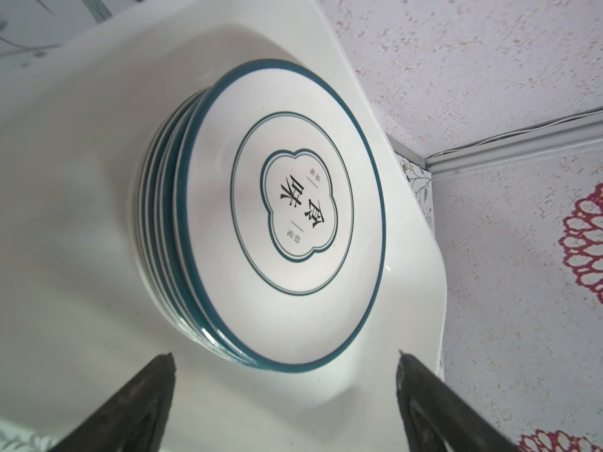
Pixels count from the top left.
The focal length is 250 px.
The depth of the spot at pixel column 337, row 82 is 0.193m.
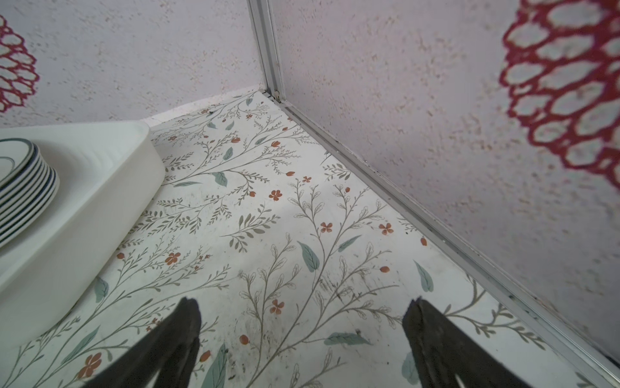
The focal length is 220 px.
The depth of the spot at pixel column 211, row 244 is 0.235m.
